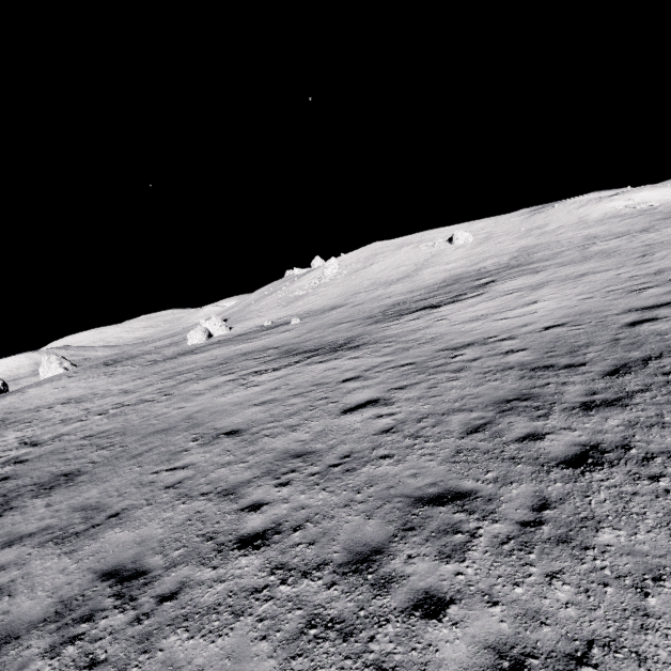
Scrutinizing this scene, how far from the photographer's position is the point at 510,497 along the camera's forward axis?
5436 millimetres

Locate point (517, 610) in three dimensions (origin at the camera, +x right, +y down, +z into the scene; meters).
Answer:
(2.00, 3.03, 3.78)

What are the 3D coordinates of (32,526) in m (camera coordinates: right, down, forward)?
(-7.92, 4.98, 8.96)

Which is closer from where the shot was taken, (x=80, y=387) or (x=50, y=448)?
(x=50, y=448)

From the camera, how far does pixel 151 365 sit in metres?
37.4

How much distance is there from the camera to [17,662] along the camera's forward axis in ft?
16.0

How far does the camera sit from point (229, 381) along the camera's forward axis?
19.6 metres

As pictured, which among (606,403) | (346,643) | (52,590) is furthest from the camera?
(606,403)

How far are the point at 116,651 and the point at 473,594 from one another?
15.7ft

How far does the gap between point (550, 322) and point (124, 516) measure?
52.3 ft

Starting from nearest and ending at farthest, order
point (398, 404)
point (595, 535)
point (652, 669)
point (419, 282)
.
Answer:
point (652, 669)
point (595, 535)
point (398, 404)
point (419, 282)

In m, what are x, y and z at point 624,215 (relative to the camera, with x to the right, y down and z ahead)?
(37.19, -15.48, 43.96)

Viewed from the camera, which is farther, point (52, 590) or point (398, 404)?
point (398, 404)

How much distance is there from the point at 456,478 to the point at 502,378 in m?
4.84

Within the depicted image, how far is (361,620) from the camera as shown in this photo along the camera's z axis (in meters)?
4.15

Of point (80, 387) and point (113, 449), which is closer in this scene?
point (113, 449)

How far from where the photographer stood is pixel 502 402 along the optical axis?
8631 millimetres

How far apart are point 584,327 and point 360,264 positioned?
176 ft

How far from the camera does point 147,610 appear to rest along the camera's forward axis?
5.18 m

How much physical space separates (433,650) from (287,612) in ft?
6.25

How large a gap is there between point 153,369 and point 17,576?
30.1m

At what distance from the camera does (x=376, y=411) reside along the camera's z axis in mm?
10164

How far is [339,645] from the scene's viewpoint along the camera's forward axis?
3.93 meters
